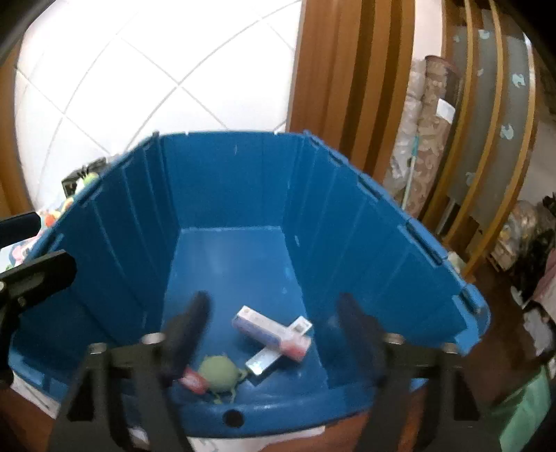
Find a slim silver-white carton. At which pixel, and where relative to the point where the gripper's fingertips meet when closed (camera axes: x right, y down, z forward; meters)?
(278, 348), offset (0.006, 0.142, 0.182)

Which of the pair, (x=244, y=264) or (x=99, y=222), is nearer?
(x=99, y=222)

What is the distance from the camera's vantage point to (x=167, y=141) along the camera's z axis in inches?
18.58

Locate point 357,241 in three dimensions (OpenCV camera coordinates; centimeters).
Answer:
(12.0, 0.7, 29.0)

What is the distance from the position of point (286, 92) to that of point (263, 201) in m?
0.501

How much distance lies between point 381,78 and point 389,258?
79.9 cm

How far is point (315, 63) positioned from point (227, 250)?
71.5 centimetres

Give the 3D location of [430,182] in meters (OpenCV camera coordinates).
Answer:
(0.834, -0.289, 0.889)

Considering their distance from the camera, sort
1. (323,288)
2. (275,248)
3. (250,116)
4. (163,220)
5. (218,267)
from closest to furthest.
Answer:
1. (323,288)
2. (163,220)
3. (218,267)
4. (275,248)
5. (250,116)

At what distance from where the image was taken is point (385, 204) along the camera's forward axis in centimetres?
23.6

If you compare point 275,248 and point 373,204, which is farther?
point 275,248

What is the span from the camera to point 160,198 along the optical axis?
0.465 m

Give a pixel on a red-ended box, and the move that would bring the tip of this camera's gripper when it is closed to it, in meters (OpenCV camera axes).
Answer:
[191,379], offset (-0.087, 0.112, 0.046)

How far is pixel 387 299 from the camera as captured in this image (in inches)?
8.68

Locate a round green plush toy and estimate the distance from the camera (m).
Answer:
[217, 376], 0.280 m

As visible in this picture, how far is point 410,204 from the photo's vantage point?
0.972 m

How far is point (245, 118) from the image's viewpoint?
76.8 centimetres

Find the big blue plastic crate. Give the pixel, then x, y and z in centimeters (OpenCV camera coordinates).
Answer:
(243, 195), at (-8.6, -11.9, 60.2)

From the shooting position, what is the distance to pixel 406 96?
67.3 cm

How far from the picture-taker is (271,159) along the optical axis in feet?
1.823

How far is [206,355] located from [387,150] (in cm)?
99.4
